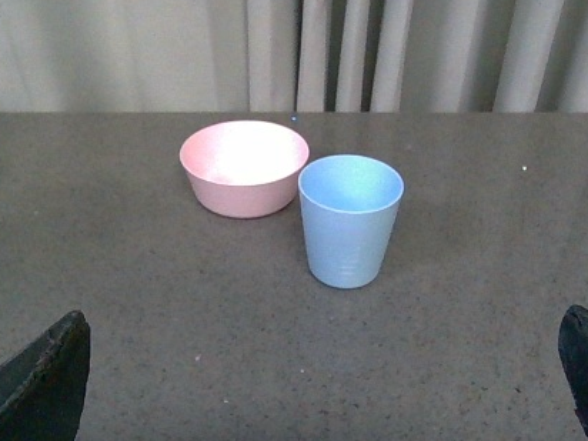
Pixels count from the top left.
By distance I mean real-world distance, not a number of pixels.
est. distance the point at (313, 33) to the point at (378, 62)	9.0 cm
depth to the point at (495, 391)	36.9 cm
the point at (585, 227) z-depth	52.1 cm
estimated depth of the point at (378, 62)	67.1 cm
range to the point at (368, 290)	44.6 cm
